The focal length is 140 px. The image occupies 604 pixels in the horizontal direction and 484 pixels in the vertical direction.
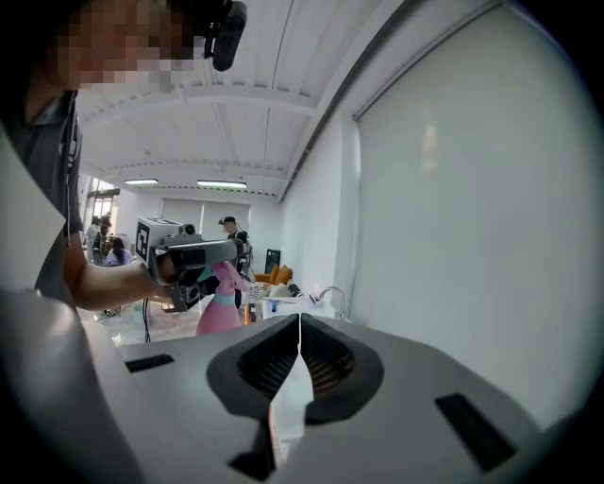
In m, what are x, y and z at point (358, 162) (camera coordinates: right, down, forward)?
(0.463, -0.658, 1.040)

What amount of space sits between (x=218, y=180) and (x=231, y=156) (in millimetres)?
881

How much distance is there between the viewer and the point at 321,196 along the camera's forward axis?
1.366 metres

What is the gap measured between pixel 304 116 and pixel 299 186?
1101 mm

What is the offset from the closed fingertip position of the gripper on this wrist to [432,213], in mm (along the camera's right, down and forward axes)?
(595, -184, 396)

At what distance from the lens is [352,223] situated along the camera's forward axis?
1044mm

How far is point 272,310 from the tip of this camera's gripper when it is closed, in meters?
0.910

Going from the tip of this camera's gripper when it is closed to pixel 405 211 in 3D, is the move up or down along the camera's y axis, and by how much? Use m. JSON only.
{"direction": "up", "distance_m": 0.218}

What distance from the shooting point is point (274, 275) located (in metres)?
2.413

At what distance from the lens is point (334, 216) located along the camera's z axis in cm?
107.1

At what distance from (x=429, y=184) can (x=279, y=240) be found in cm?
368.9

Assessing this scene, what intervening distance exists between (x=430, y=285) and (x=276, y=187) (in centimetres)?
381.2

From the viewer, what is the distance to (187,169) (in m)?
2.318

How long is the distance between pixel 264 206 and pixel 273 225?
58.0cm

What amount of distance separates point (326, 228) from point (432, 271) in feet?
2.769

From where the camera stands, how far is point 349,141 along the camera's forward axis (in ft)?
3.376

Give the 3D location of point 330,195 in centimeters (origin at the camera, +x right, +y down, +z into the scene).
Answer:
(24.5, -39.9, 116.4)

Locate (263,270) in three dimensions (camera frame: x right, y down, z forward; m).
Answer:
(-1.065, 0.801, 3.881)

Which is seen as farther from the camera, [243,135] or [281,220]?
[281,220]

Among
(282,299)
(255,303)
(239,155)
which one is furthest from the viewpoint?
(239,155)

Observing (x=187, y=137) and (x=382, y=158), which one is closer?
(x=382, y=158)

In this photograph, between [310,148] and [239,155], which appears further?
[239,155]

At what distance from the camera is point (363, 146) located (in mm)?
988

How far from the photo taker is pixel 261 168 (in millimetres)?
2706

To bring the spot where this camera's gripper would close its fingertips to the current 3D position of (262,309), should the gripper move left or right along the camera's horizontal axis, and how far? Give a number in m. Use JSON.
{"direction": "left", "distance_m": 0.265}

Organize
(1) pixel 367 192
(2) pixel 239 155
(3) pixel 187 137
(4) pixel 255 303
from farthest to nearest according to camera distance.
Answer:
1. (2) pixel 239 155
2. (3) pixel 187 137
3. (4) pixel 255 303
4. (1) pixel 367 192

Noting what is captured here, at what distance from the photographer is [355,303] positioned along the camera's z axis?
98.7cm
